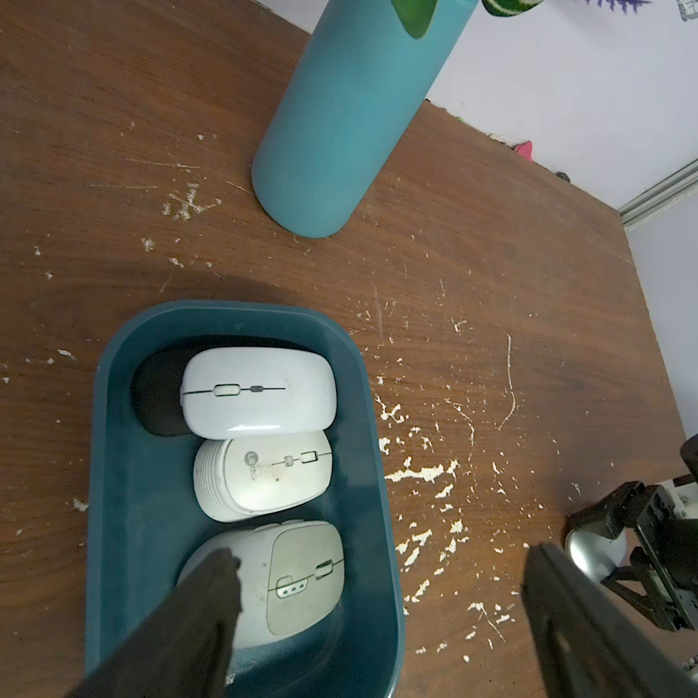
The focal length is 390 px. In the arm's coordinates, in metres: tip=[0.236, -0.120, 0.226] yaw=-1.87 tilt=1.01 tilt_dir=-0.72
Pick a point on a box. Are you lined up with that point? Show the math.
Box: at (126, 495)
Going straight down, the gripper lands at: (201, 543)
Offset right in the picture ~ -0.049 m
Offset up in the picture ~ 0.026 m
Picture right, in the arm's axes = (cos(yaw), sin(yaw)) = (cos(-1.87), sin(-1.87)) = (-0.295, -0.956)
Picture up, in the arm's axes = (-sin(yaw), cos(yaw)) = (0.956, -0.295)
Move = offset right * picture right + offset up * picture up = -0.049 * (-0.295, -0.956) + 0.026 * (0.956, -0.295) = (0.039, 0.039) m
Goal = tip + move = (0.236, -0.120) + (0.039, 0.039) = (0.275, -0.081) m
Length of the move = sqrt(0.039**2 + 0.039**2) = 0.055 m
Lined up (within 0.02 m)? 0.055 >= 0.02, so no
